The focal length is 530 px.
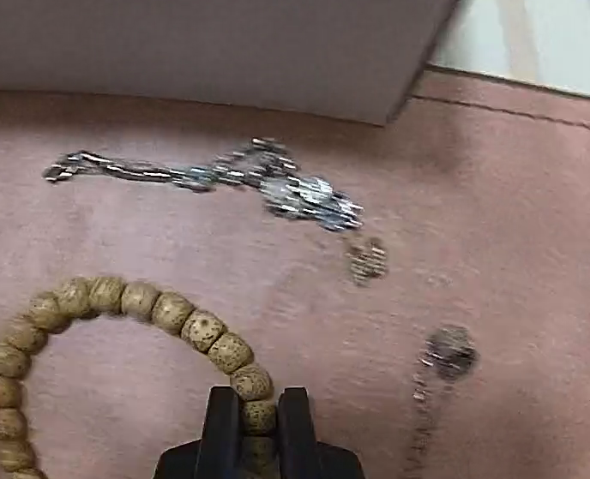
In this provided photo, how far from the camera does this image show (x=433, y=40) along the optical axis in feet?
0.337

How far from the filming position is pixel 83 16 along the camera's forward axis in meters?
0.106

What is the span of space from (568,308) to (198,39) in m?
0.121

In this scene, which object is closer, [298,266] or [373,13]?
[373,13]

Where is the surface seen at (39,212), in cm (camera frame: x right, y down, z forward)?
(-6.9, -0.8, 13.1)

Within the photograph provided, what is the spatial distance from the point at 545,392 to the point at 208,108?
122 mm

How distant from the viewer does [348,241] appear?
13.5 cm

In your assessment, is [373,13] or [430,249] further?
[430,249]

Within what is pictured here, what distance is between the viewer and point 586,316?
136 millimetres

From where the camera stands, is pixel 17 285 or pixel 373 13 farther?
pixel 17 285

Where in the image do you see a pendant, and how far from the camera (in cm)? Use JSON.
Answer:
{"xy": [450, 352], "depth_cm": 13.1}

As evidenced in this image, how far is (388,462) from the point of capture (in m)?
0.124

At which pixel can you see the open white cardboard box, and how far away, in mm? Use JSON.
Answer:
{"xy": [124, 22], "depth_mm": 108}

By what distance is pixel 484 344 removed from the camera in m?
0.132

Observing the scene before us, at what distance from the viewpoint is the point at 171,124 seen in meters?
0.139

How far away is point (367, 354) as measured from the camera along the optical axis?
0.425 feet

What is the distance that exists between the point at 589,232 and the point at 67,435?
6.19 inches

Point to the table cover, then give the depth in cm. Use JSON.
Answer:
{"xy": [562, 288], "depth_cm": 13.7}

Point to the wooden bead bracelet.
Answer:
[124, 374]

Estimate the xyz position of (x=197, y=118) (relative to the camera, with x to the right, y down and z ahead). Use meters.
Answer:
(-0.026, -0.033, 0.140)

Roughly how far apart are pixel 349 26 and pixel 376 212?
5.1 centimetres

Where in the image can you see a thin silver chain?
[210,181]
